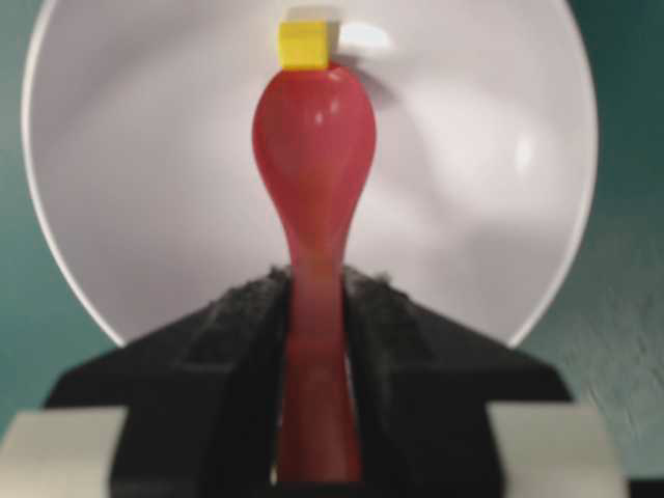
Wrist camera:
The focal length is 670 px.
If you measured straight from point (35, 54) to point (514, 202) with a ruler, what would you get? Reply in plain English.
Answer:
approx 146 millimetres
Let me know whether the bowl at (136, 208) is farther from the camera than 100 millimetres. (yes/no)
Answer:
yes
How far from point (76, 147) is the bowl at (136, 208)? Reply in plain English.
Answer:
It's about 28 millimetres.
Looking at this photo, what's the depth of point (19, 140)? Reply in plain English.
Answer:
268 millimetres or so.
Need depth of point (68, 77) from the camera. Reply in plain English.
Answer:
The depth is 201 millimetres.
